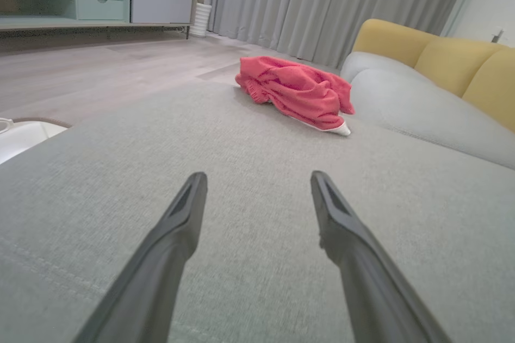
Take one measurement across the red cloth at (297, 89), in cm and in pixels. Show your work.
Physical span ≈ 19.8 cm
Endpoints: (240, 66), (353, 112)
Span in pixels = √((353 − 240)² + (112 − 66)²) = 122 px
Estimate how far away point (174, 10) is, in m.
2.51
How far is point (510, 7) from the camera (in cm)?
184.6
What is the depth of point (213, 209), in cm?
22.6
